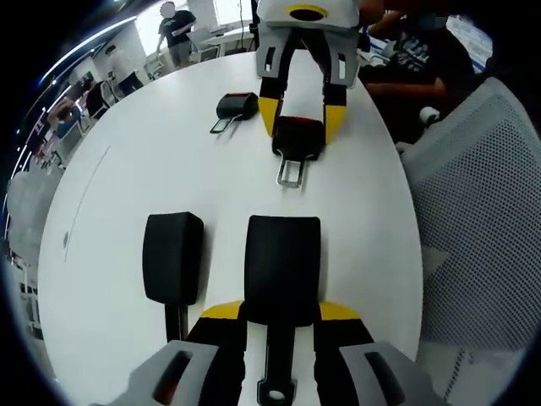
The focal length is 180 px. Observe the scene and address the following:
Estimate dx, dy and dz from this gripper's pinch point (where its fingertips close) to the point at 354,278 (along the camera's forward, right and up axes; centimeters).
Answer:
(1.2, 5.6, 0.9)

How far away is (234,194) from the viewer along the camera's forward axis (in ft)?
0.54

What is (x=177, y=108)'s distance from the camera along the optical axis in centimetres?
25.5

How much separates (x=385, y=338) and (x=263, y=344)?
0.330 feet

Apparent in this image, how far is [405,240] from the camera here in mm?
136

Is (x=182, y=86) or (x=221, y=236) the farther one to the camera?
(x=182, y=86)

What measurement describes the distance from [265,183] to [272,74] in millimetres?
111

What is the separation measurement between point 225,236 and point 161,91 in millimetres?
501

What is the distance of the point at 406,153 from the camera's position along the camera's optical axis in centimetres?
17.7

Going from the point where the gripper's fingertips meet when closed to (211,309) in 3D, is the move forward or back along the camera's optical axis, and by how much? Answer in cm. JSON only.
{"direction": "back", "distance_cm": 3.0}

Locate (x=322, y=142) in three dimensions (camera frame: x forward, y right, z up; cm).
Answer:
(16.7, 4.4, 7.4)

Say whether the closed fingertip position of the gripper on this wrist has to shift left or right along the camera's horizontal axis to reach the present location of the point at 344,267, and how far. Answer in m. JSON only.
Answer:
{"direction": "right", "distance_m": 0.048}

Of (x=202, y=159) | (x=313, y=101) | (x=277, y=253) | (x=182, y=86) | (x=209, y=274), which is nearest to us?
(x=277, y=253)

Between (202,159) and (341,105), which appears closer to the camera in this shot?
(341,105)

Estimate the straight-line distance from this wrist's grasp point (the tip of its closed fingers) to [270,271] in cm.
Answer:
2.8

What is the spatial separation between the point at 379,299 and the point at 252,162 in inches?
6.91

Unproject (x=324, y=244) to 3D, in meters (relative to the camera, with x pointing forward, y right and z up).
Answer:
(0.141, 0.036, -0.023)

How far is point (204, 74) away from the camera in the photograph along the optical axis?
33.3 cm

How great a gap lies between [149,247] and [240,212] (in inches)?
3.40

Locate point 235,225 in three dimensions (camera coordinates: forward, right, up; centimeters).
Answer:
(15.2, -3.8, -0.8)

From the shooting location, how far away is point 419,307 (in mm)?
109

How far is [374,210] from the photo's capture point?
5.90 inches

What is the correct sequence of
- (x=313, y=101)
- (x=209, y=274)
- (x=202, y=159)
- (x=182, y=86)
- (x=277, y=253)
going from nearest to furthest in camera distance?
(x=277, y=253) → (x=209, y=274) → (x=202, y=159) → (x=313, y=101) → (x=182, y=86)

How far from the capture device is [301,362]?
0.10 m

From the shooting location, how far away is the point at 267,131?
18.0 cm

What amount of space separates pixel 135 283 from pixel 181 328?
0.244 ft

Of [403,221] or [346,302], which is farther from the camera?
[403,221]
